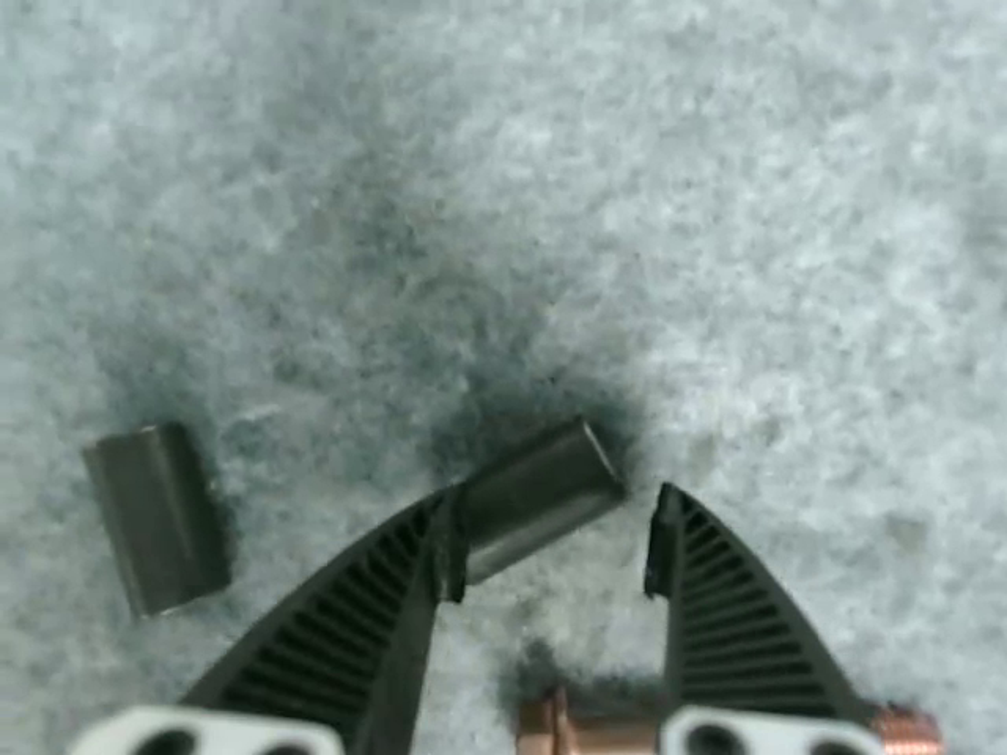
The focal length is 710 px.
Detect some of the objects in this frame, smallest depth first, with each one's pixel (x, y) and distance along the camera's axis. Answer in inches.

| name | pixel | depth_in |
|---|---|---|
| dark gray cylinder | [562, 480] | 4.8 |
| dark gray cylinder | [162, 526] | 5.0 |

